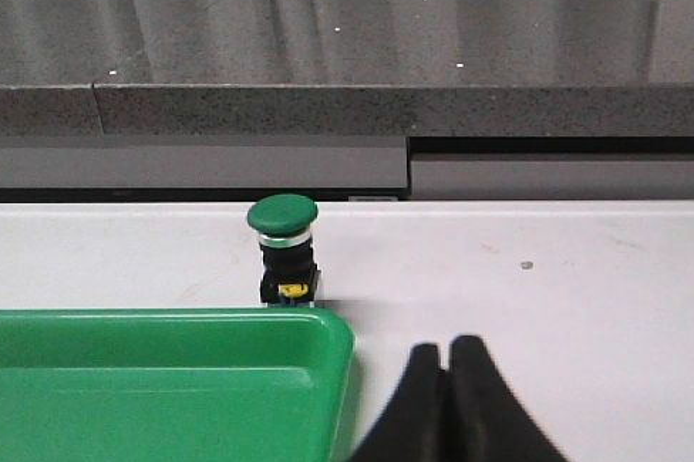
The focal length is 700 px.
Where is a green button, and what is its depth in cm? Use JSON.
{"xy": [282, 213], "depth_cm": 38.3}
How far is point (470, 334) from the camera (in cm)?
41.1
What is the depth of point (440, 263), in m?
0.479
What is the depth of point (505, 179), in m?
0.558
